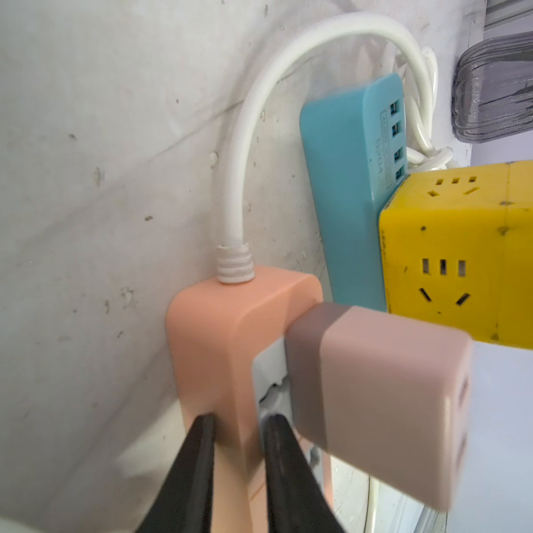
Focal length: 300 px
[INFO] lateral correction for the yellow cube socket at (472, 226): right
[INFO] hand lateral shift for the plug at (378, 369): right: 4 cm
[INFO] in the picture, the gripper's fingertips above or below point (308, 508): above
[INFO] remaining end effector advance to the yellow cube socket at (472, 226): 5 cm
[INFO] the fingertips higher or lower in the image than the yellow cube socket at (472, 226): lower
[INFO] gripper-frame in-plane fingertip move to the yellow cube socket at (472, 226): right: 9 cm, then up: 5 cm
